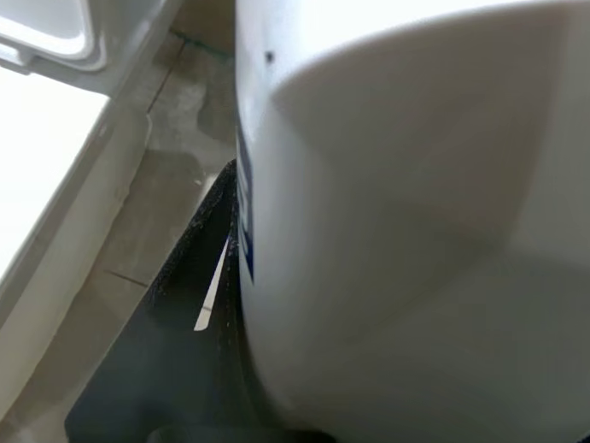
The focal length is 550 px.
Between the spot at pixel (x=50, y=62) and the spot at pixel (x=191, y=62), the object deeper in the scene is the spot at pixel (x=191, y=62).
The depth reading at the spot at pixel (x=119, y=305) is 71.0 cm.
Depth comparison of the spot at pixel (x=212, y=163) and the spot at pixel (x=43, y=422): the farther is the spot at pixel (x=212, y=163).
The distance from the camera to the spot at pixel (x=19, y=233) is 31.0 cm.
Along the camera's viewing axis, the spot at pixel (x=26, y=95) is 32.8 cm out.
